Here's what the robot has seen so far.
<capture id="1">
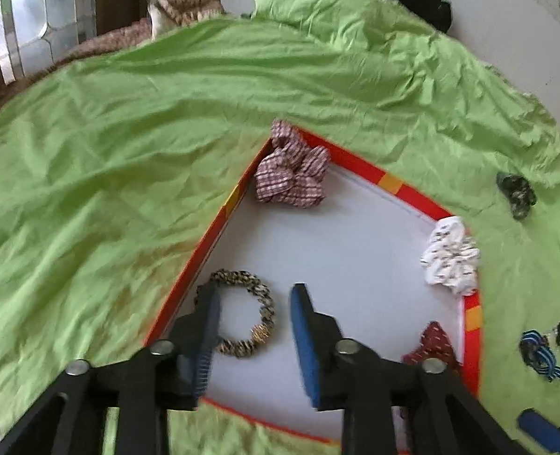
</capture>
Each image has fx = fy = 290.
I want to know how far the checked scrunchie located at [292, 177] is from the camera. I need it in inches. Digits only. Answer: 9.4
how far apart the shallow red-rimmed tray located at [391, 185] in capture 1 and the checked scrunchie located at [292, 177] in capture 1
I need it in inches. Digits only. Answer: 5.4
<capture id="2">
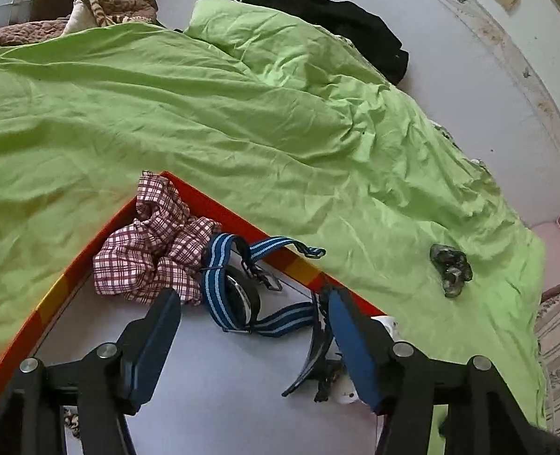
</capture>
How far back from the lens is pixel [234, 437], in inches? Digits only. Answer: 5.3
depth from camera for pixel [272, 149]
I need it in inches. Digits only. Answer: 14.4
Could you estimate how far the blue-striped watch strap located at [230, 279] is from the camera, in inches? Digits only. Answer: 6.4
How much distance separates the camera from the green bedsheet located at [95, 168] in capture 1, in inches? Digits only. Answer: 8.2
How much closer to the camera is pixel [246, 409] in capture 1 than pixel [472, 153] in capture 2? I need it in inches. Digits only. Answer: 22.4
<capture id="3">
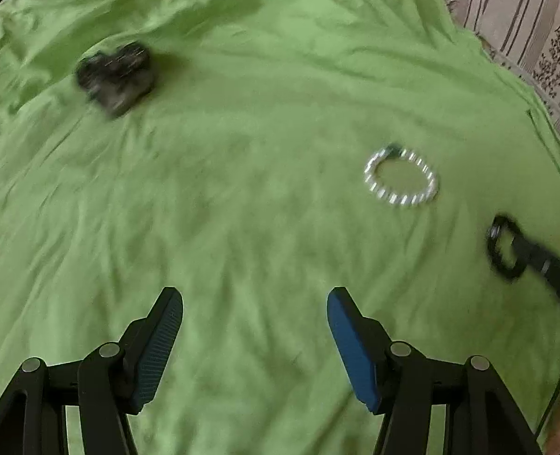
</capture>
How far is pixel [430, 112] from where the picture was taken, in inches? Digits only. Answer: 10.1
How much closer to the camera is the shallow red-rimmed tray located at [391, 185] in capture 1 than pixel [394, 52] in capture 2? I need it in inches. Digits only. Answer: 9.4
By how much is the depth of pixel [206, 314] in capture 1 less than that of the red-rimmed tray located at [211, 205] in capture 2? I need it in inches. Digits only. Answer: 4.5
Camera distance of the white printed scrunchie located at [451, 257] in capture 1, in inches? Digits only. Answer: 9.9
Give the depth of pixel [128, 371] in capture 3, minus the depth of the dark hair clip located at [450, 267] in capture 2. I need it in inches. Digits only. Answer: -14.4
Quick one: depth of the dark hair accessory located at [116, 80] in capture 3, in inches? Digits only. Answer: 9.1
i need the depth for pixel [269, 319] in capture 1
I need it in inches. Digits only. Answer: 7.5
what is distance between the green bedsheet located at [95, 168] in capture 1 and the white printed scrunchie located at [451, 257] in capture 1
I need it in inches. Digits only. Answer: 13.6
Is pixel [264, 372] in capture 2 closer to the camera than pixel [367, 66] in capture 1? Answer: Yes.
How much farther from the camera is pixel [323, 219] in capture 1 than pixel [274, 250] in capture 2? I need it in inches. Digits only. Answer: 1.4
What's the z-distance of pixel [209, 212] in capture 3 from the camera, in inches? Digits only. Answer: 8.0
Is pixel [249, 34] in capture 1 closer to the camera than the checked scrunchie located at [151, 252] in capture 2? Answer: No.
